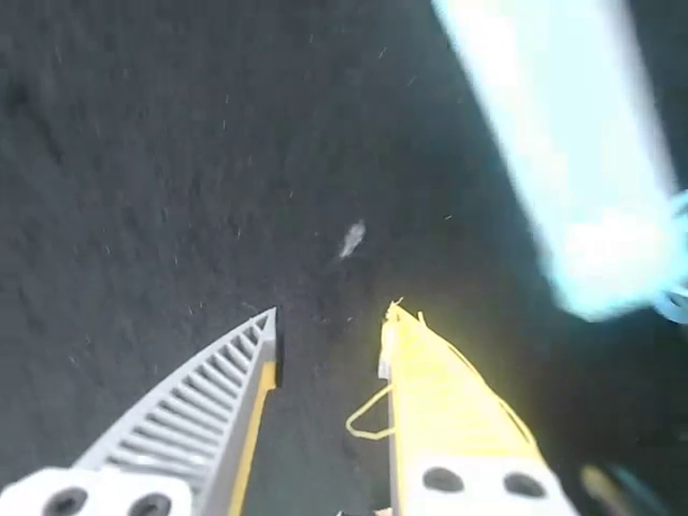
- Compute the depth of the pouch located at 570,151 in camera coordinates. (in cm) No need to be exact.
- 21 cm
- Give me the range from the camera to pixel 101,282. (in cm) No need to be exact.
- 23 cm
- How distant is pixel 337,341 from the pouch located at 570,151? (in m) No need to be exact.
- 0.13 m
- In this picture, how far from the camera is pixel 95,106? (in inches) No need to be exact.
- 9 in
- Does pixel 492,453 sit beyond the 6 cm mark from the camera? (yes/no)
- Yes
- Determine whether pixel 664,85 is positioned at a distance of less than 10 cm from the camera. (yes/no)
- No
